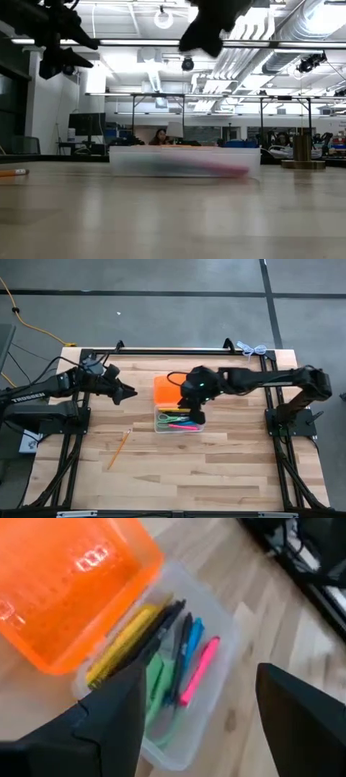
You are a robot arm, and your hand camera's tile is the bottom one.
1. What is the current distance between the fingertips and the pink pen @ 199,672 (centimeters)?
27.0 centimeters.
